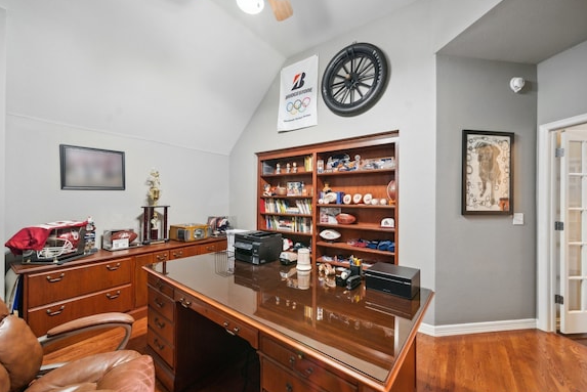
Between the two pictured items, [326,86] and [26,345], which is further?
[326,86]

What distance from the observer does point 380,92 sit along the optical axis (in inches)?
104

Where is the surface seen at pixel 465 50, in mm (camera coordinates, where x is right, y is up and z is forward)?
(1611, 1364, 2282)

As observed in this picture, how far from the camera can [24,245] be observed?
2081 mm

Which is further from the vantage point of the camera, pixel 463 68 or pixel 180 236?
pixel 180 236

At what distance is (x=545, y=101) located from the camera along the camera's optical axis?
95.5 inches

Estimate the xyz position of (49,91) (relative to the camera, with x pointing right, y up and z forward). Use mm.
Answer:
(-2343, 1004, 2329)

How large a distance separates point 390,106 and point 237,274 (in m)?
2.27

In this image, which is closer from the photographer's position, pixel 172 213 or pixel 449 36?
pixel 449 36

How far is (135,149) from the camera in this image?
3169 millimetres

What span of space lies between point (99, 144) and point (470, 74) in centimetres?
408

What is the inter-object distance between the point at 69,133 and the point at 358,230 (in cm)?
346

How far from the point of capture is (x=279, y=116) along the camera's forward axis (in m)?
3.57

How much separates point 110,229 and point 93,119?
1291 millimetres

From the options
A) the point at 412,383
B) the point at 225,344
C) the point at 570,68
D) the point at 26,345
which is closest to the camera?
the point at 26,345

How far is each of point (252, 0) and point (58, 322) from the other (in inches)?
120

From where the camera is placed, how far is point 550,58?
2392mm

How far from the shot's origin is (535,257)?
2.49 metres

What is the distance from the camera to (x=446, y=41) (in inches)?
86.3

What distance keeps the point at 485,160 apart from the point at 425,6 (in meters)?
1.63

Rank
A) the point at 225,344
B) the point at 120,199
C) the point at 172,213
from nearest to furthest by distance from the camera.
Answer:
the point at 225,344, the point at 120,199, the point at 172,213

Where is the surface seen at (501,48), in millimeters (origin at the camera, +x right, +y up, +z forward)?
(1907, 1355, 2236)

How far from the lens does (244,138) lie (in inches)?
162
